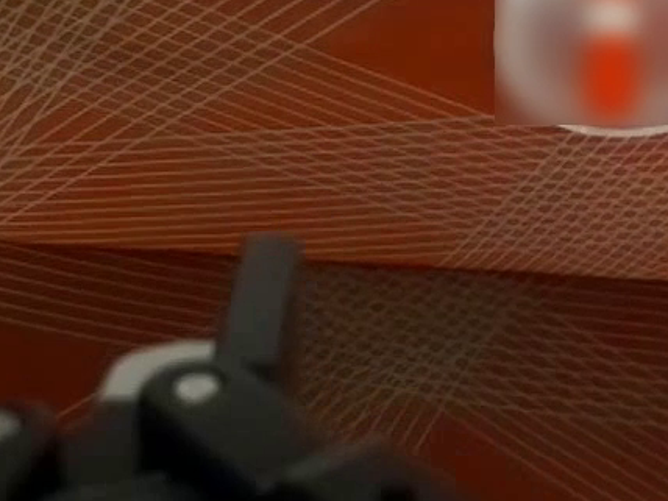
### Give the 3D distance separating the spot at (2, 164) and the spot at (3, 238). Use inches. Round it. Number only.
4

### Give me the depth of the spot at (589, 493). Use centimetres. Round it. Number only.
93

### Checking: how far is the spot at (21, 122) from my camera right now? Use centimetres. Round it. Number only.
92

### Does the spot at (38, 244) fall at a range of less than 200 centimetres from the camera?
Yes.

